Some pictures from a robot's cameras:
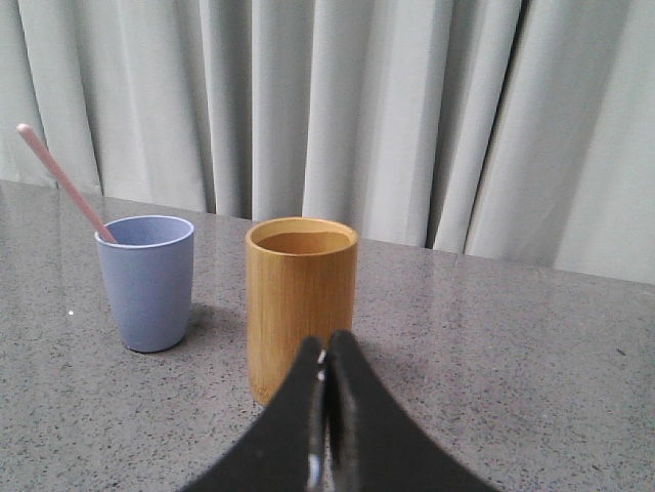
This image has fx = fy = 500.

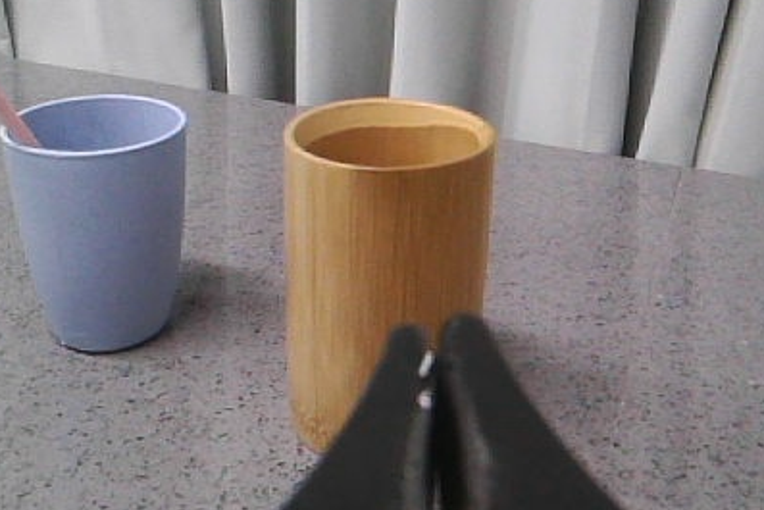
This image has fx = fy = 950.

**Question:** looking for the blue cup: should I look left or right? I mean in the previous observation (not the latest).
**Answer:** left

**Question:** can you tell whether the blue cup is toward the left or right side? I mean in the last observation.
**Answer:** left

